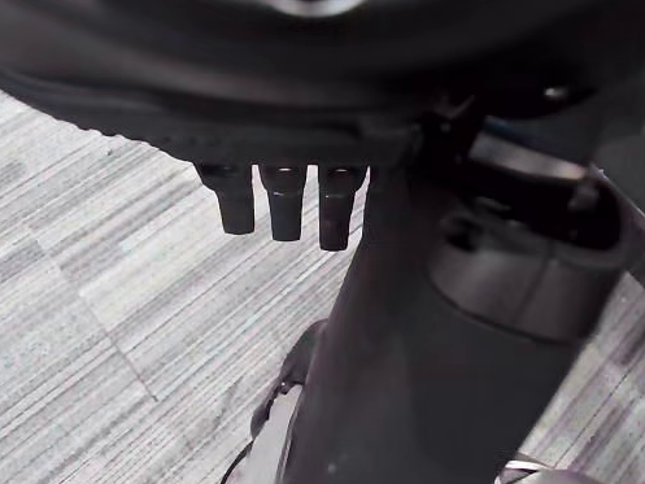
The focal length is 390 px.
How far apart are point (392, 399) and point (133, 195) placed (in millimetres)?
662

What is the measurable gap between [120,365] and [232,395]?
0.171m

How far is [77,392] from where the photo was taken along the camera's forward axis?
22.39 inches

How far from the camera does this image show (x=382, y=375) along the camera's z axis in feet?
0.267

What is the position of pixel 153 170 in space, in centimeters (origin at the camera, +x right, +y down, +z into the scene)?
(-28.6, -12.1, 65.9)

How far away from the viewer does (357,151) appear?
0.204 ft

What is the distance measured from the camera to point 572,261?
0.180 ft

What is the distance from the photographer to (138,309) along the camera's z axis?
23.83 inches

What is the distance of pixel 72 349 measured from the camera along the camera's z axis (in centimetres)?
58.3

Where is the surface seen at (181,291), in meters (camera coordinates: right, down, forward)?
(-0.223, 0.077, 0.618)

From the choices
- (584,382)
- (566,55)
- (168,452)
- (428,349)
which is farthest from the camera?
(584,382)

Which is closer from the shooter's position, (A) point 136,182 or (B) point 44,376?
(B) point 44,376

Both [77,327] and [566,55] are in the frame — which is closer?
[566,55]

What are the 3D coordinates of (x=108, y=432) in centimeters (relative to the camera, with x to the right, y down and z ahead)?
(-30.2, 26.8, 55.9)

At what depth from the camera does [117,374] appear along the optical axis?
580mm

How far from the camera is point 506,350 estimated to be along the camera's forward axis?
6.2 centimetres

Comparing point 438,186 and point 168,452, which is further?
point 168,452

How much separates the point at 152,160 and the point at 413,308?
686 mm

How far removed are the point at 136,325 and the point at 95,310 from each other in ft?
0.219

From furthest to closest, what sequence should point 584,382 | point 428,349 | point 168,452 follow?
point 584,382, point 168,452, point 428,349

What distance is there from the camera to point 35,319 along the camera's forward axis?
589 mm

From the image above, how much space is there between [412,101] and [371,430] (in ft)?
0.260

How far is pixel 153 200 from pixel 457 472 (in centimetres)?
64.9
